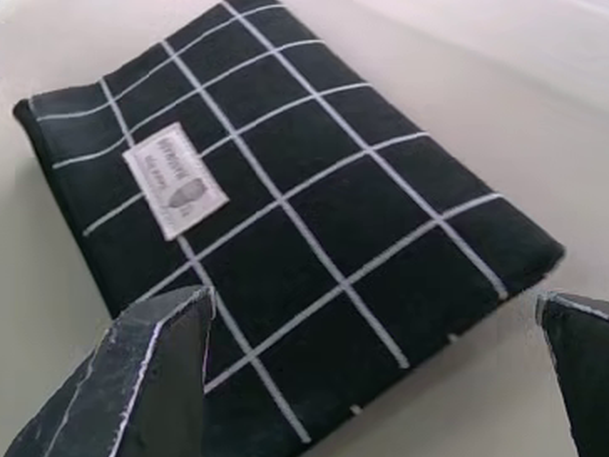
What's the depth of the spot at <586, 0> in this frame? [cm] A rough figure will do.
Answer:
26 cm from the camera.
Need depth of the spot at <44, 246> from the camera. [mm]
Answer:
Maybe 275 mm.
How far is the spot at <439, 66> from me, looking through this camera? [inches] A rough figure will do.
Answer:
It's roughly 10 in from the lens.
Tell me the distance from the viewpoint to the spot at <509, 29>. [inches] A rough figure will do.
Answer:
Close to 10 in.
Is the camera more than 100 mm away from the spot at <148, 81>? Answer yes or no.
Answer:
Yes.
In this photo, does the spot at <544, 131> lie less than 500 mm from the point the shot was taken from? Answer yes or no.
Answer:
Yes.
